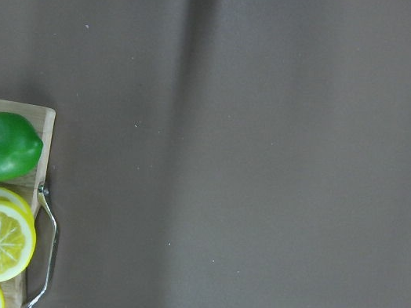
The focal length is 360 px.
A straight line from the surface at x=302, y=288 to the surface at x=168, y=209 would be 5.1in long.
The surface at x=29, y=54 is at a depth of 11.7in.
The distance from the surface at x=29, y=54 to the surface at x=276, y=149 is 8.6in.
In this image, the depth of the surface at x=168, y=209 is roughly 11.9in.
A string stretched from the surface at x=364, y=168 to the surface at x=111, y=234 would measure 8.5in.
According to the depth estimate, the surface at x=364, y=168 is 11.9in from the camera.
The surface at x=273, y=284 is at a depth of 12.0in.
